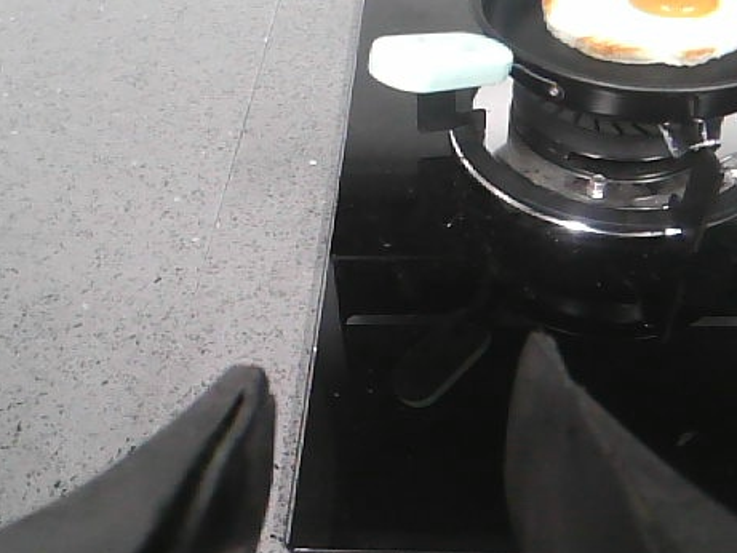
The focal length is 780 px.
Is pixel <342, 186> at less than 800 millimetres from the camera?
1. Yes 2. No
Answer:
1
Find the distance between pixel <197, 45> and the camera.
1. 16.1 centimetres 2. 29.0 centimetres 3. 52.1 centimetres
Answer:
3
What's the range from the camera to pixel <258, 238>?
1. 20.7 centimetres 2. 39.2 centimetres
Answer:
2
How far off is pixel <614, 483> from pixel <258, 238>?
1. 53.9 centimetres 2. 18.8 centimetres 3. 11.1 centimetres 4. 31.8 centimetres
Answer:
4
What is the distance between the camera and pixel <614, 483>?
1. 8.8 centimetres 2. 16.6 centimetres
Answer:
1
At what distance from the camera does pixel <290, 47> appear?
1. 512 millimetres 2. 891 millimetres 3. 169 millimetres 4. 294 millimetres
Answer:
1
